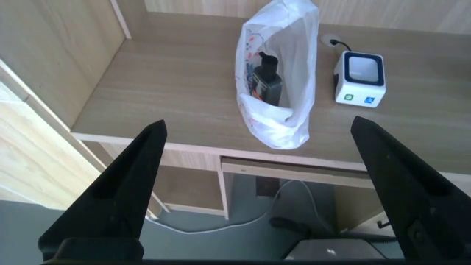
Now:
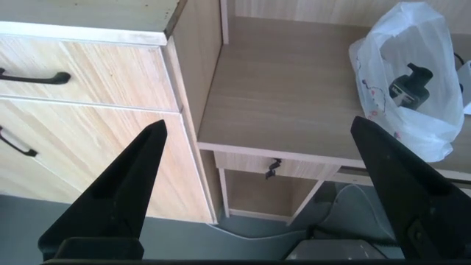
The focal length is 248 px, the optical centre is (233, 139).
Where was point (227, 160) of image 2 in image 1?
[117, 151]
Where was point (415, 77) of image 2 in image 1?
[264, 65]
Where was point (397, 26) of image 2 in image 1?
[281, 17]
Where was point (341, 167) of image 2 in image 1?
[222, 157]
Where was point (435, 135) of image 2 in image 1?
[274, 120]
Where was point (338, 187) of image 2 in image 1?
[281, 182]
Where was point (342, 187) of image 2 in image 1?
[284, 182]
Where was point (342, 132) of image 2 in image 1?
[215, 121]
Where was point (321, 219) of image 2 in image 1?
[261, 213]
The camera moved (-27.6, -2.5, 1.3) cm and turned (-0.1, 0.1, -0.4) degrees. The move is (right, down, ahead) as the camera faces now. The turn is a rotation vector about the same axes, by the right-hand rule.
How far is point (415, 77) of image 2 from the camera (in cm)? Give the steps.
Match in image 1: (264, 65)
Lens distortion: small
Without the rotation = (264, 65) rotated by (0.1, -0.1, 0.4) degrees = (264, 65)
Disparity in x = 264 − 415 = -151 px
Pixels from centre = 264 − 233 = 31 px
Depth = (focal length × move right − pixels from centre × move ahead) ÷ disparity = (248 × (-27.6) − 31 × 1.3) ÷ (-151) = (-6844.8 − 40.3) ÷ (-151) = -6885.1 ÷ (-151) = 45.6 cm
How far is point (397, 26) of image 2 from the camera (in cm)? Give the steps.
Match in image 1: (281, 17)
Lens distortion: small
Without the rotation = (281, 17) rotated by (0.1, -0.1, 0.4) degrees = (281, 17)
Disparity in x = 281 − 397 = -116 px
Pixels from centre = 281 − 233 = 48 px
Depth = (focal length × move right − pixels from centre × move ahead) ÷ disparity = (248 × (-27.6) − 48 × 1.3) ÷ (-116) = (-6844.8 − 62.4) ÷ (-116) = -6907.2 ÷ (-116) = 59.5 cm
